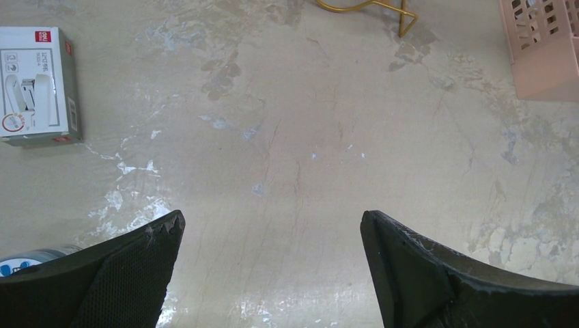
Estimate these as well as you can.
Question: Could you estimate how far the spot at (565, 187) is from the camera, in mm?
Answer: 502 millimeters.

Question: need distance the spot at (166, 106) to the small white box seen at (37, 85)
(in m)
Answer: 0.115 meters.

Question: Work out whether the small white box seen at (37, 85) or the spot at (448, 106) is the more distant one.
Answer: The spot at (448, 106).

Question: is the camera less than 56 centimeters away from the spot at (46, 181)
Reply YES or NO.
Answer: YES.

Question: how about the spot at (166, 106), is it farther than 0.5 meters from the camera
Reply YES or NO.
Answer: NO.

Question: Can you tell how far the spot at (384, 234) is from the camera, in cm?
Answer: 12.7 centimeters.

